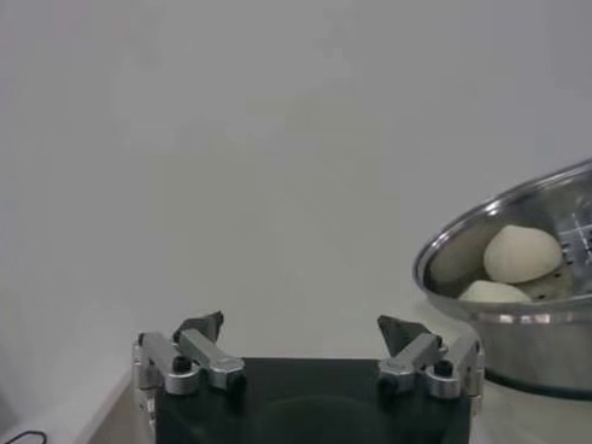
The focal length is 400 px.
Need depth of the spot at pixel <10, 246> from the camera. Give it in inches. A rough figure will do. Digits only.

25

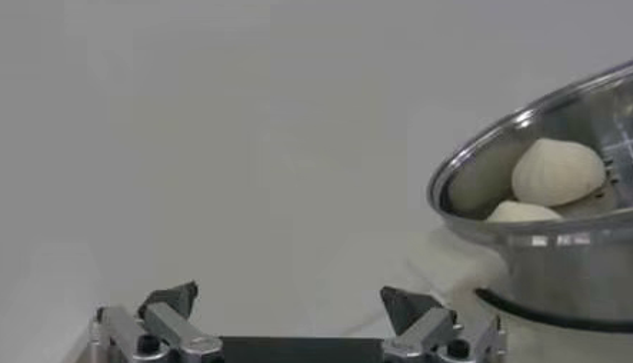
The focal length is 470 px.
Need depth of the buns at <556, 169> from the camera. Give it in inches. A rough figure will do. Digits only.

17

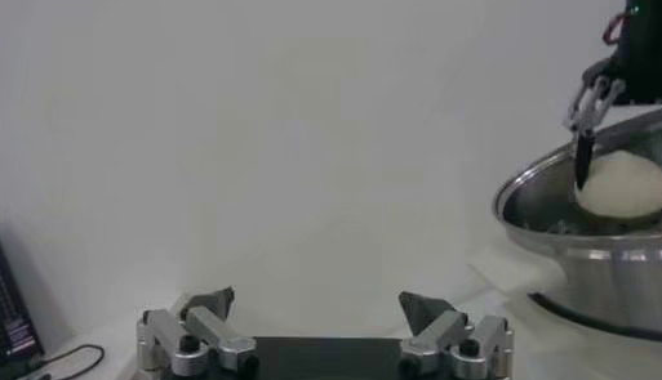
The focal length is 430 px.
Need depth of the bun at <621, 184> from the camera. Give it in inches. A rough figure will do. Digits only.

17

